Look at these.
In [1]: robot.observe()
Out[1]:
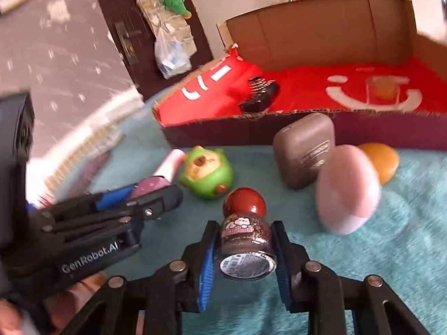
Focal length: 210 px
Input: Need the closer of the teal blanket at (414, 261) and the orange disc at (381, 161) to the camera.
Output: the teal blanket
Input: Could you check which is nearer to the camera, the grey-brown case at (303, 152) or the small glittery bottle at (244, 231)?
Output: the small glittery bottle
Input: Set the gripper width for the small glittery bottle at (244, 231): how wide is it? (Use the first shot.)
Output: 2.6cm
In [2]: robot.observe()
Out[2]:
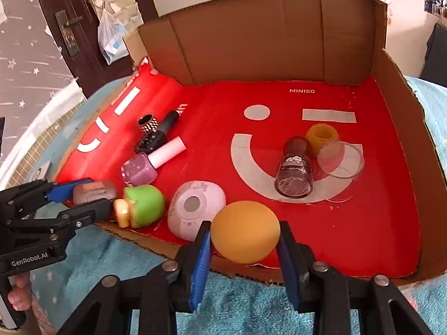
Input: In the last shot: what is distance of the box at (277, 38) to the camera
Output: 23.3cm
